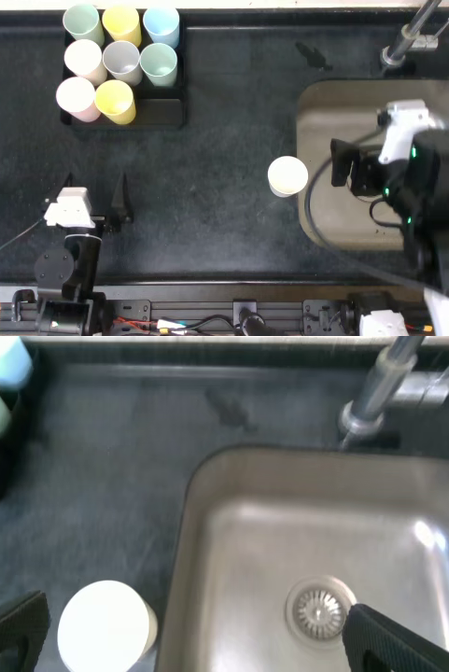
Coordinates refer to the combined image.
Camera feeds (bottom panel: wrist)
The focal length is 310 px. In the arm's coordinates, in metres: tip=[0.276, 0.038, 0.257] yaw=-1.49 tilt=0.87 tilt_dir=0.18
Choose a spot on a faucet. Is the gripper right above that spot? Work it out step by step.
Faucet: pixel (375, 396)
Spot straight below the gripper: (224, 622)
Gap right in the picture ≈ 0.179 m
Gap up in the picture ≈ 0.249 m
Picture right, in the arm's axes = (cos(yaw), sin(yaw)) = (cos(-1.49), sin(-1.49)) = (0.081, -0.997)
Picture up, in the arm's axes = (-sin(yaw), cos(yaw)) = (0.997, 0.081)
Move = gap right * picture right + gap up * picture up = 0.179 * (0.081, -0.997) + 0.249 * (0.997, 0.081) = (0.263, -0.158) m
Target = tip + move = (0.276, 0.038) + (0.263, -0.158) = (0.539, -0.120) m
Distance to move = sqrt(0.263^2 + (-0.158)^2) = 0.307 m
Lined up (within 0.02 m)? 0.307 >= 0.02, so no
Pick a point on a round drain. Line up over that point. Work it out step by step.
Round drain: pixel (321, 609)
Spot straight below the gripper: (224, 622)
Gap right in the picture ≈ 0.147 m
Gap up in the picture ≈ 0.022 m
Picture right, in the arm's axes = (cos(yaw), sin(yaw)) = (cos(-1.49), sin(-1.49)) = (0.081, -0.997)
Picture up, in the arm's axes = (-sin(yaw), cos(yaw)) = (0.997, 0.081)
Move = gap right * picture right + gap up * picture up = 0.147 * (0.081, -0.997) + 0.022 * (0.997, 0.081) = (0.034, -0.145) m
Target = tip + move = (0.276, 0.038) + (0.034, -0.145) = (0.310, -0.107) m
Distance to move = sqrt(0.034^2 + (-0.145)^2) = 0.149 m
Lined up to begin with (within 0.02 m)? 0.149 >= 0.02, so no
